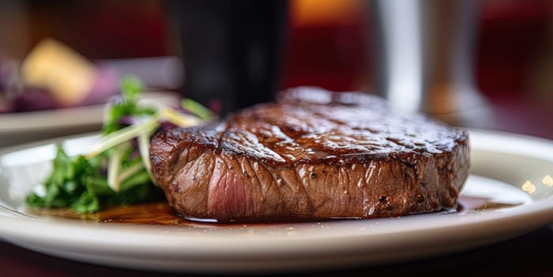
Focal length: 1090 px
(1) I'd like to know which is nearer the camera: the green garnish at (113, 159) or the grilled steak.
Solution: the grilled steak
